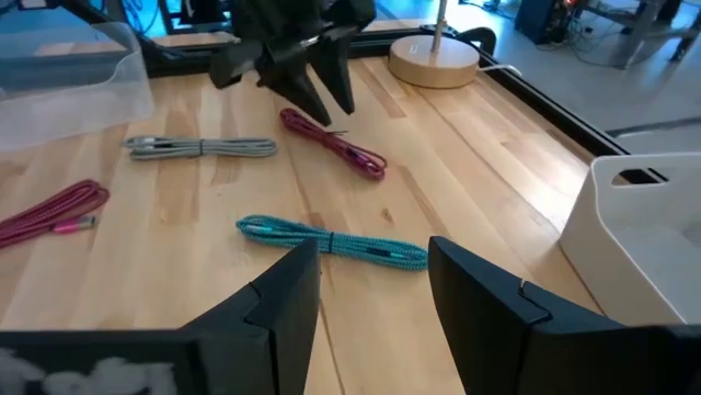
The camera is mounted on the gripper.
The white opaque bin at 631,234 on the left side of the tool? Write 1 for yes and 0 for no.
0

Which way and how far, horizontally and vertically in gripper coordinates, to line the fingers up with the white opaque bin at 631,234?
right: 26cm and down: 9cm

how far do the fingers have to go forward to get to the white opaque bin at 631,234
20cm

